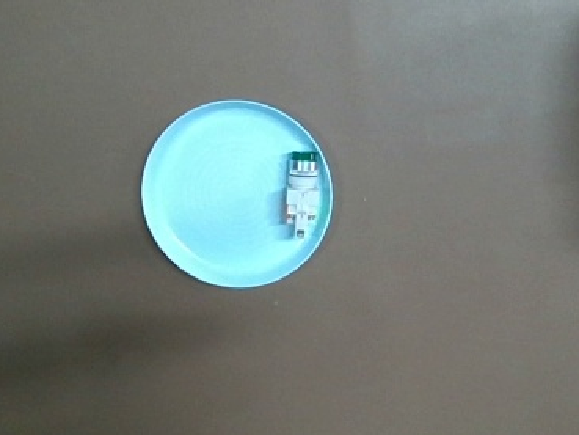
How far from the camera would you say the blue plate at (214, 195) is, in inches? Looks like 23.7 inches.
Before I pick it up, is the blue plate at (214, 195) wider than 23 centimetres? No
